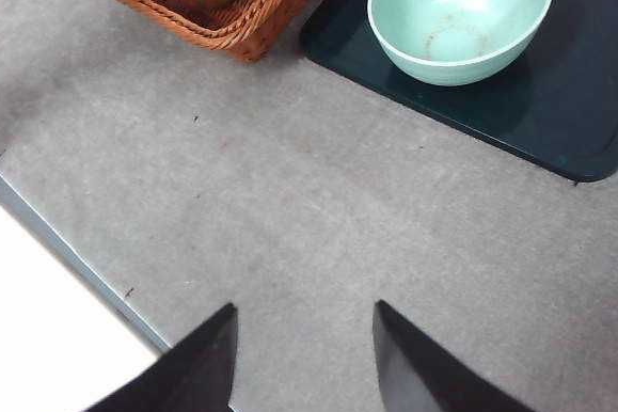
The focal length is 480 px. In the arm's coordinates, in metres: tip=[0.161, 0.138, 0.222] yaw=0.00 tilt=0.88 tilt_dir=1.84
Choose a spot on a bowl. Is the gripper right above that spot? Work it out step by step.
Bowl: pixel (459, 12)
Spot straight below the gripper: (404, 393)
Gap right in the picture ≈ 0.070 m
Gap up in the picture ≈ 0.279 m
Picture right, in the arm's axes = (cos(yaw), sin(yaw)) = (cos(0.00), sin(0.00)) = (1.000, 0.000)
Picture up, in the arm's axes = (-sin(yaw), cos(yaw)) = (0.000, 1.000)
Move = gap right · picture right + gap up · picture up = 0.070 · (1.000, 0.000) + 0.279 · (0.000, 1.000) = (0.070, 0.279) m
New position = tip + move = (0.161, 0.138) + (0.070, 0.279) = (0.231, 0.417) m
Distance to move = √(0.070² + 0.279²) = 0.288 m
Lined up (within 0.02 m)? 0.288 ≥ 0.02, so no
